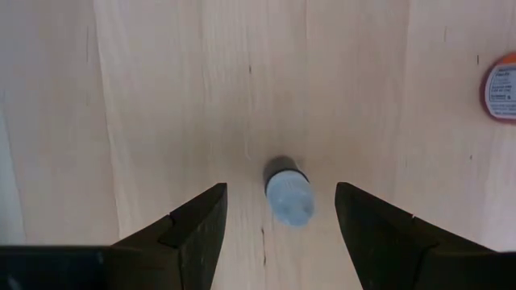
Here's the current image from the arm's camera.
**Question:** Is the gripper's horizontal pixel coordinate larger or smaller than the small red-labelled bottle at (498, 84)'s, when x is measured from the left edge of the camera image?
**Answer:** Smaller.

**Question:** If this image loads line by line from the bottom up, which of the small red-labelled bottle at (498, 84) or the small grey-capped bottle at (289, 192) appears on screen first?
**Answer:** The small grey-capped bottle.

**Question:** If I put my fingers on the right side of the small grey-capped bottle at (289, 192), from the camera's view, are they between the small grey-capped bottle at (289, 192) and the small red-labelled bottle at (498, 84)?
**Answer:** Yes.

